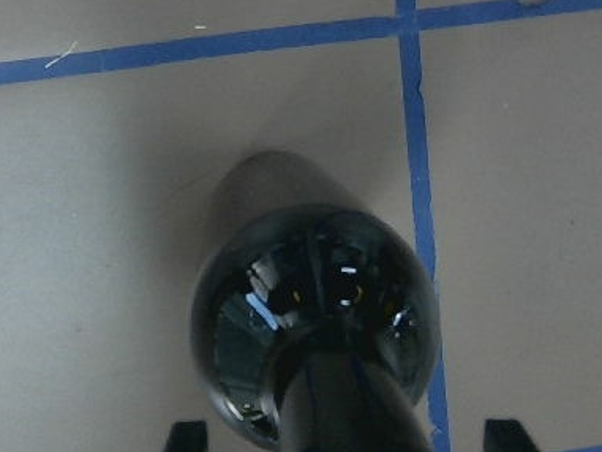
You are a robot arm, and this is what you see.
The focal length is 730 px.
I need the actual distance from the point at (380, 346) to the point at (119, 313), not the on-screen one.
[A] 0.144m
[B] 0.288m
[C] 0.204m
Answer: [C]
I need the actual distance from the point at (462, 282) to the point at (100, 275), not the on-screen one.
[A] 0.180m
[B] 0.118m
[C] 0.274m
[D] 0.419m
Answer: [A]
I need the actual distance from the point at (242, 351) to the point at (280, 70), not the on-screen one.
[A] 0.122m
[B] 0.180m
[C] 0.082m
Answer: [B]
